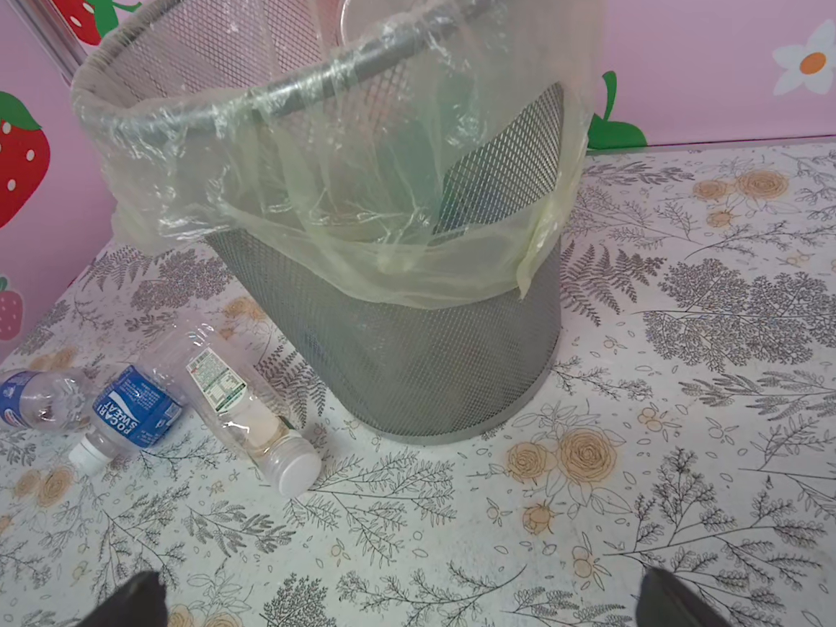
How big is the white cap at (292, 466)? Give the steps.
True size ≈ 4.3 cm
Edge pixels: (273, 446), (311, 485)
Size in pixels = √((311 − 273)² + (485 − 446)²) = 54 px
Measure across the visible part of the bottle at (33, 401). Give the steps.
True size ≈ 5.6 cm
Edge pixels: (33, 371), (33, 429)
Size in pixels = 429 − 371 = 58 px
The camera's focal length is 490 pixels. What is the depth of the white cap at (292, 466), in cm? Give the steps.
Depth = focal length × true size / size in pixels = 490 × 4.3 / 54 = 39.0 cm
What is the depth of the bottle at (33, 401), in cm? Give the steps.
Depth = focal length × true size / size in pixels = 490 × 5.6 / 58 = 47.3 cm
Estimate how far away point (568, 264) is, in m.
0.456
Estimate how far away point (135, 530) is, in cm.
41.9
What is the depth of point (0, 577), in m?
0.431
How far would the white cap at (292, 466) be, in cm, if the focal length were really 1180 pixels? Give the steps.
Depth = focal length × true size / size in pixels = 1180 × 4.3 / 54 = 94.0 cm
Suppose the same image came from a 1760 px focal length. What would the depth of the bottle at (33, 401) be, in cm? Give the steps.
Depth = focal length × true size / size in pixels = 1760 × 5.6 / 58 = 169.9 cm
